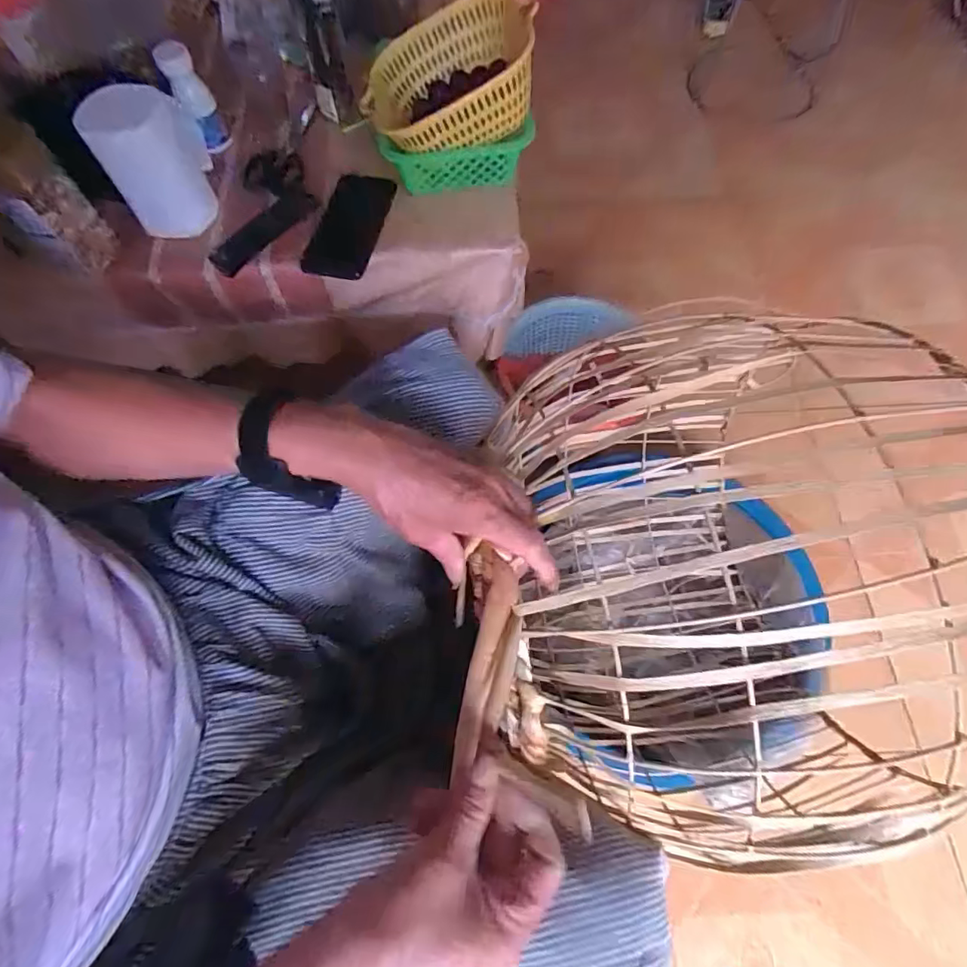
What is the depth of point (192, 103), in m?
0.630
